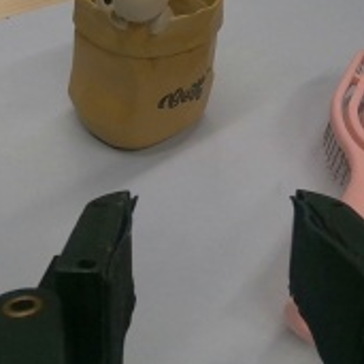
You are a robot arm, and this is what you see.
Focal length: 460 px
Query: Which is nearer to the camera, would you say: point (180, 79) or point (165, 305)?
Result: point (165, 305)
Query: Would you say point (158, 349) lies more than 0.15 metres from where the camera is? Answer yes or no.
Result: yes
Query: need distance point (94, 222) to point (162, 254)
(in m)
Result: about 0.133 metres
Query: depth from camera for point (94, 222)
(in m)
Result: about 0.090 metres
